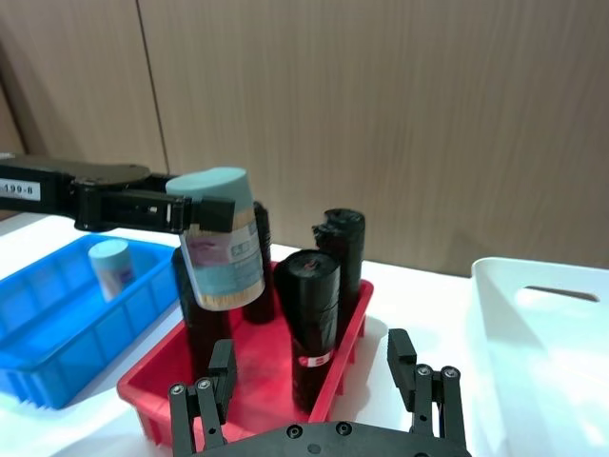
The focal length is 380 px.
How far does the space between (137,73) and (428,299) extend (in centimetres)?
61.3

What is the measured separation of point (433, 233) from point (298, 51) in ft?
1.095

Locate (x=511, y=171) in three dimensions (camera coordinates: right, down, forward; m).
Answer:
(0.275, -0.076, 0.491)

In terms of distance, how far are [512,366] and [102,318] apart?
458 millimetres

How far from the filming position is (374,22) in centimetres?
48.2

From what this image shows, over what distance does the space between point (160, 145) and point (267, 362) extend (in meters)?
0.470

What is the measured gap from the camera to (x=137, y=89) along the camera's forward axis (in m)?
0.668

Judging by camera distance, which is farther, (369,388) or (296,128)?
(296,128)

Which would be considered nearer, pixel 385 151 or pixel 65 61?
pixel 385 151

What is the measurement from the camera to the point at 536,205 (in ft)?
1.627

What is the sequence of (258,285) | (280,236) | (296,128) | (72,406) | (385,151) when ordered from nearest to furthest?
(258,285)
(72,406)
(385,151)
(296,128)
(280,236)

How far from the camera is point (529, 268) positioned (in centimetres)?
39.6

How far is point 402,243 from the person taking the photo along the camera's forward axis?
59.6cm

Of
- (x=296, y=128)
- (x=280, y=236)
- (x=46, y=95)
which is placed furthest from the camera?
(x=46, y=95)

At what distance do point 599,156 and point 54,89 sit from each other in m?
0.921

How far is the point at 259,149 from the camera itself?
62.5cm

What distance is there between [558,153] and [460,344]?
0.266 m

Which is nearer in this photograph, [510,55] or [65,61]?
[510,55]

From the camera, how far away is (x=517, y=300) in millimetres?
413

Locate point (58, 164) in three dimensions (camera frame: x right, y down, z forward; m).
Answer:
(-0.142, -0.038, 0.215)

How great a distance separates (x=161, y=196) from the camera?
187 mm

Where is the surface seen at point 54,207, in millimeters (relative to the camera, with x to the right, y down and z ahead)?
(-132, -12, 198)

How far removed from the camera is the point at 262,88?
579mm
